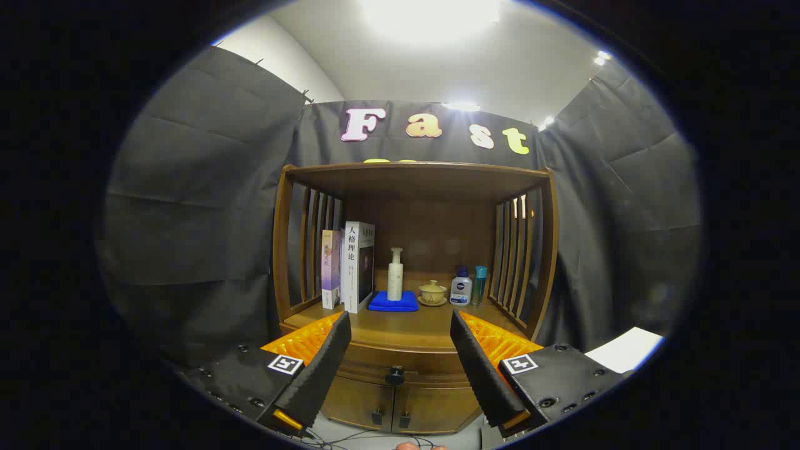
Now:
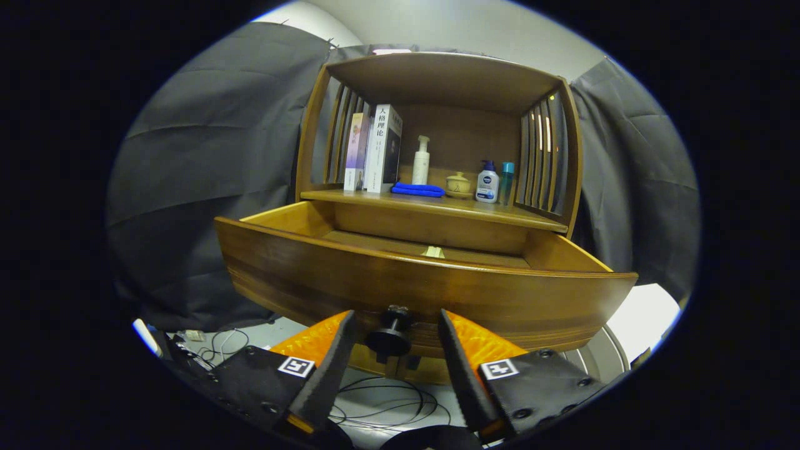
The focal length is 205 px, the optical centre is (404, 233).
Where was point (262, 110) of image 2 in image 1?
[235, 188]
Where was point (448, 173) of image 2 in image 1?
[422, 279]
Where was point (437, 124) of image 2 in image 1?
[410, 219]
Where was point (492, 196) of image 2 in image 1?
[465, 300]
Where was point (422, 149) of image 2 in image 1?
[395, 260]
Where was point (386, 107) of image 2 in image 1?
[355, 225]
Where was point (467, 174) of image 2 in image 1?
[440, 277]
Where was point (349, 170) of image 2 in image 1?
[325, 291]
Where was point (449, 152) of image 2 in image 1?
[422, 248]
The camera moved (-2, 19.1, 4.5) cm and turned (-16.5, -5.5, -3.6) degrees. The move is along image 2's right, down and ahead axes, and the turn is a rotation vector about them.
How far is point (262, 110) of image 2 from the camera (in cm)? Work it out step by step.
Match in image 1: (235, 188)
Lens distortion: too large to triangulate
Depth by eye: about 62.9 cm
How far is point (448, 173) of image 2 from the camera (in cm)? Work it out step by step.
Match in image 1: (422, 279)
Lens distortion: too large to triangulate
Depth by eye: about 63.0 cm
